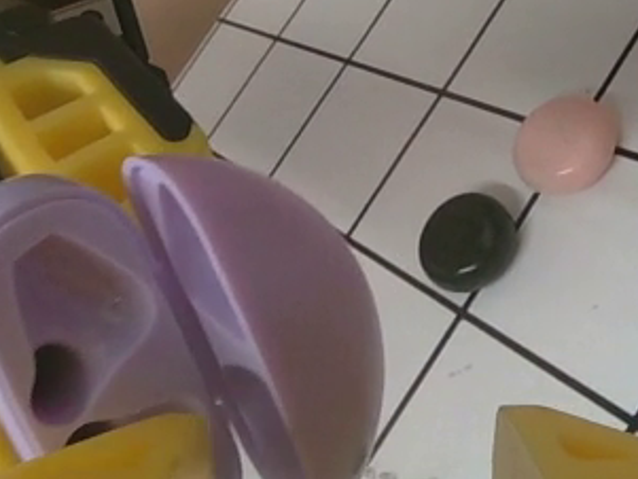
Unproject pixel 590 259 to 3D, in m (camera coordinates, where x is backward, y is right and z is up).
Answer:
(-0.363, 0.117, -0.008)

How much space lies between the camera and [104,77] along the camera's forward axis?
0.133 meters

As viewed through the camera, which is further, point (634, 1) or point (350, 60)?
point (350, 60)

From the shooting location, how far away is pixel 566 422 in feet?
0.282

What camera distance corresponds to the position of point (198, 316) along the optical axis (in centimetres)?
9.3

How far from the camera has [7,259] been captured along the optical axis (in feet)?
0.288

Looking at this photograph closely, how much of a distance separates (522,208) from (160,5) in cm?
46.9

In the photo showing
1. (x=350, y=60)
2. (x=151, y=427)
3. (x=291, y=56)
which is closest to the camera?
(x=151, y=427)

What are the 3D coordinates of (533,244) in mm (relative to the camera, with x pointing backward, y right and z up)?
(-387, 99, -2)

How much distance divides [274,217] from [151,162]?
15 mm

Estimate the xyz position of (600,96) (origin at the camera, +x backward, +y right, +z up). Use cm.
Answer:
(-39.6, 13.6, 6.9)

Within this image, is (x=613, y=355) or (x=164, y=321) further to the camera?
(x=613, y=355)

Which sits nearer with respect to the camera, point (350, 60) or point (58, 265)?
point (58, 265)

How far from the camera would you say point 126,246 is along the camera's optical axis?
0.094 meters

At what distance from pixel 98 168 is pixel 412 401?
29.7 centimetres

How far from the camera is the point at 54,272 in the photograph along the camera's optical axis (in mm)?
93

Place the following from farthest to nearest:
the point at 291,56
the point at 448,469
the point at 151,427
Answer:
the point at 291,56, the point at 448,469, the point at 151,427

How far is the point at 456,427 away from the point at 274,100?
0.983 feet

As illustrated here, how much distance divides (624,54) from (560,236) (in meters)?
0.100

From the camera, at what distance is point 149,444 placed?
84mm

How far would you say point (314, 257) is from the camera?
0.288 feet

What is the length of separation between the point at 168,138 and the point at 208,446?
0.050m

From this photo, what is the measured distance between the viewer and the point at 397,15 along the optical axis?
1.773 ft
